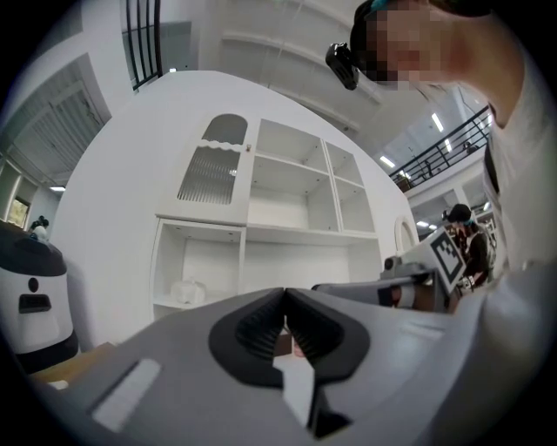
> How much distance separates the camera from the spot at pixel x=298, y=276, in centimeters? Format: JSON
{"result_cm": 67.7}
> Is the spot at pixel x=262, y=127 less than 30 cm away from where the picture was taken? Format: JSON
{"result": false}
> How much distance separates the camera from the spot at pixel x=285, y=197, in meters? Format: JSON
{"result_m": 0.806}
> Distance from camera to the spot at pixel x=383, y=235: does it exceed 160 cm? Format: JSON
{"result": false}
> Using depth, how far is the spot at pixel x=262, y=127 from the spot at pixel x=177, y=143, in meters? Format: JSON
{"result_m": 0.566}
